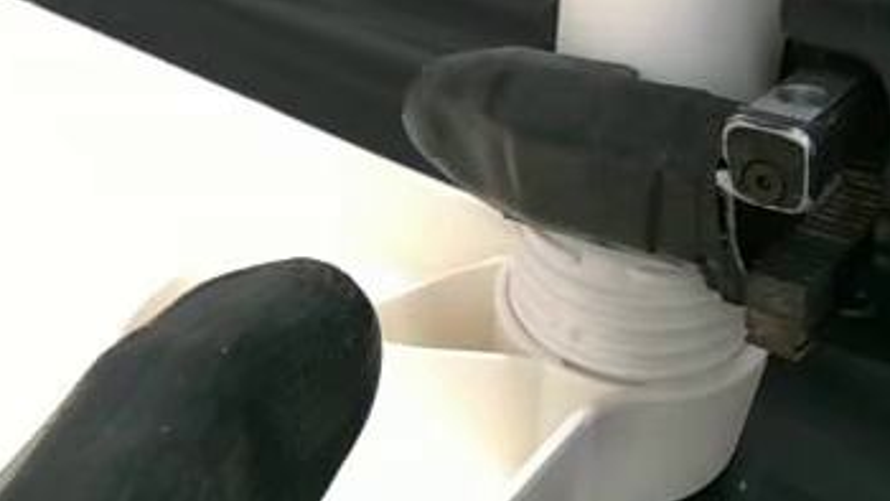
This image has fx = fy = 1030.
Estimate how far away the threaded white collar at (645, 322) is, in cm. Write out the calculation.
Physical size ≈ 4.1 cm
Edges: (505, 286), (743, 348)
Size in the image = √((743 − 505)² + (348 − 286)²) = 246 px
Distance from the camera = focal length × physical size ÷ size in the image = 1030 × 4.1 ÷ 246 = 17.2 cm
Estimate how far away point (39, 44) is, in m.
0.24
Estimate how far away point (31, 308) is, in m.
0.21
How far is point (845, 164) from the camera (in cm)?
12.7
